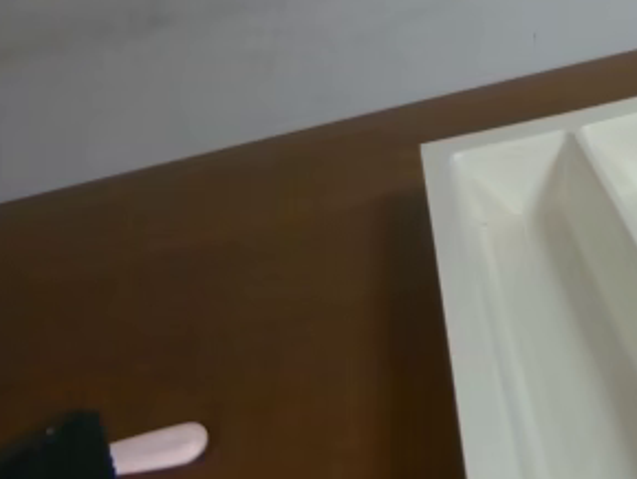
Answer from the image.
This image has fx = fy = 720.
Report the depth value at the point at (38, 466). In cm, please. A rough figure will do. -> Approximately 9 cm.
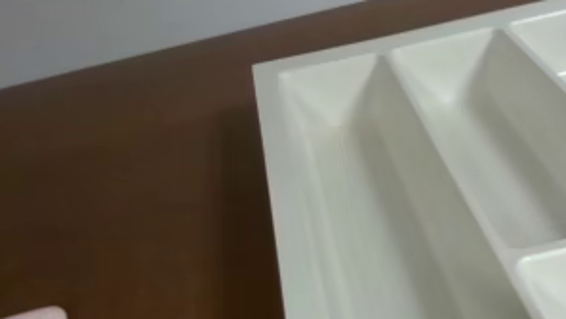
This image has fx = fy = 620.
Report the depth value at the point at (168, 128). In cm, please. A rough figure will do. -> Approximately 49 cm.
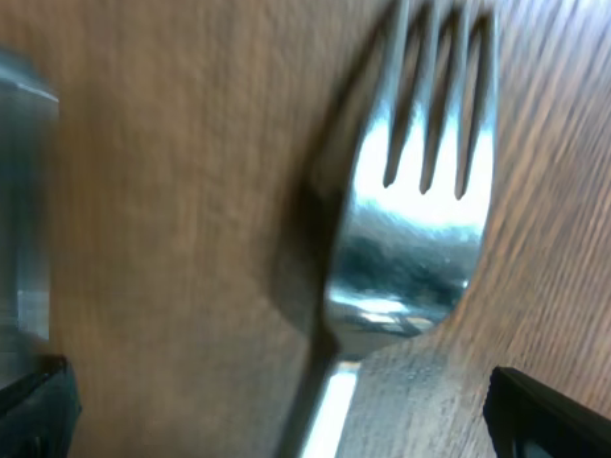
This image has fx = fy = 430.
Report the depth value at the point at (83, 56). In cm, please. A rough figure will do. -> Approximately 7 cm.
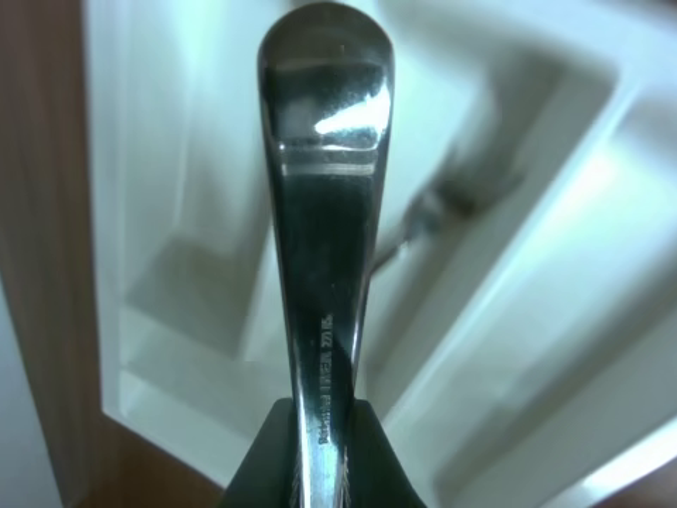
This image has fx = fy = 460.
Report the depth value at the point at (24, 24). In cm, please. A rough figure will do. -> Approximately 29 cm.
